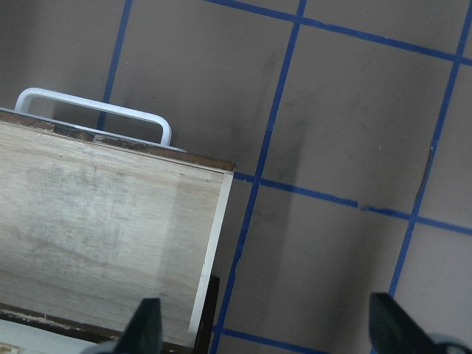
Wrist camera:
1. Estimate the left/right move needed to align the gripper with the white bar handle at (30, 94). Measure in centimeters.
23.5 centimeters to the left, more or less.
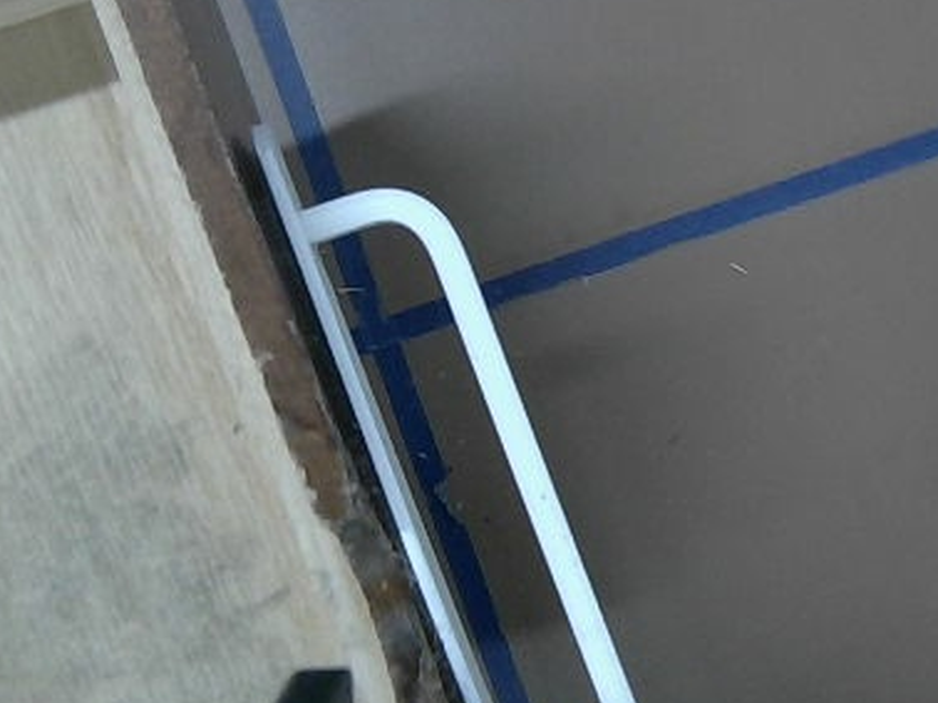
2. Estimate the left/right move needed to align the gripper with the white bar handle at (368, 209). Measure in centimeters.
6.6 centimeters to the left, more or less.
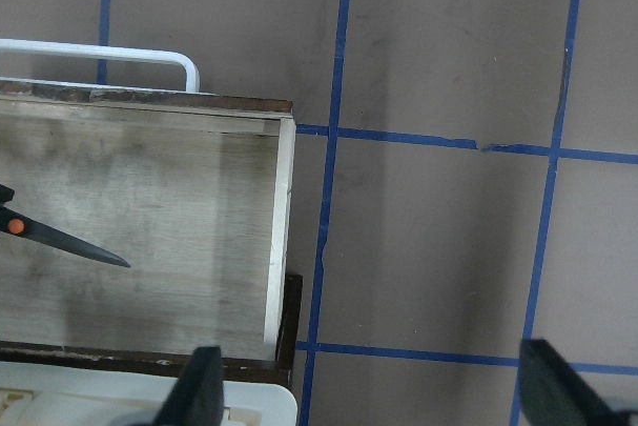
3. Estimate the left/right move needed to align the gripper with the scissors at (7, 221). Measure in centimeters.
22.9 centimeters to the left, more or less.
